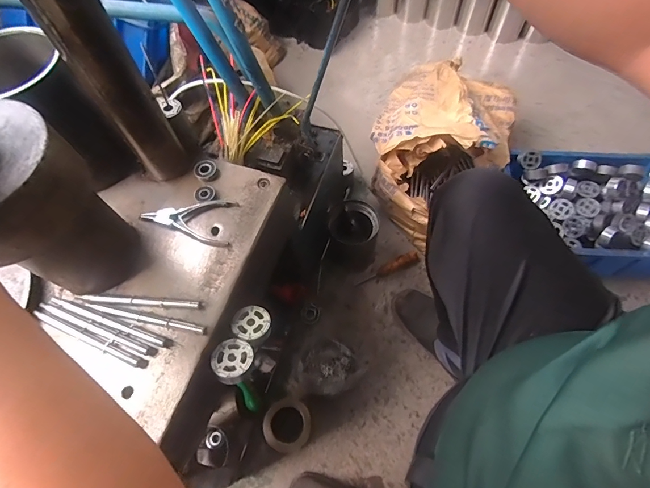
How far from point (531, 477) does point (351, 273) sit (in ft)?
2.308

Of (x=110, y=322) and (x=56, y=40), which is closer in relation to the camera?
(x=56, y=40)

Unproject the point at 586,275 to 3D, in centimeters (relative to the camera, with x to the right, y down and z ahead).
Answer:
(35.1, 4.2, 48.7)

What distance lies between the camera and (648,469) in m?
0.210

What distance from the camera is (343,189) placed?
3.432 ft

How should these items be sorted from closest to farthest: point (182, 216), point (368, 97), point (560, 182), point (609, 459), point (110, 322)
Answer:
1. point (609, 459)
2. point (110, 322)
3. point (182, 216)
4. point (560, 182)
5. point (368, 97)

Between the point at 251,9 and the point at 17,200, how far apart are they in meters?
1.226

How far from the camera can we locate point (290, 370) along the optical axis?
854mm

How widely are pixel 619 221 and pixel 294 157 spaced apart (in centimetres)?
74.5

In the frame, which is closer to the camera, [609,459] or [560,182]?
[609,459]

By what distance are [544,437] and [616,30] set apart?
0.342 meters

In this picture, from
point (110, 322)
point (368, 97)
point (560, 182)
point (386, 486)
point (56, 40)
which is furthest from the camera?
point (368, 97)

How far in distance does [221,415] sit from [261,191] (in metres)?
0.465

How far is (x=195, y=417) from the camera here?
81.5cm

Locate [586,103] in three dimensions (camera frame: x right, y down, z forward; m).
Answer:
(0.792, -0.428, 1.086)

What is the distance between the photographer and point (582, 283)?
0.475 meters

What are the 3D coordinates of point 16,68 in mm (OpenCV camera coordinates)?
(-412, -235, 505)

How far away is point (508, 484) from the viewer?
278 millimetres

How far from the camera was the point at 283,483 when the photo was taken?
77.4 cm

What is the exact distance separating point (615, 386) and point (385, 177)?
707 millimetres

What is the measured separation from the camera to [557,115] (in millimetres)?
1152

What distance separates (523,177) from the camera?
0.914 meters

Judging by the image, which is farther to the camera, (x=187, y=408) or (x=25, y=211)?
(x=187, y=408)
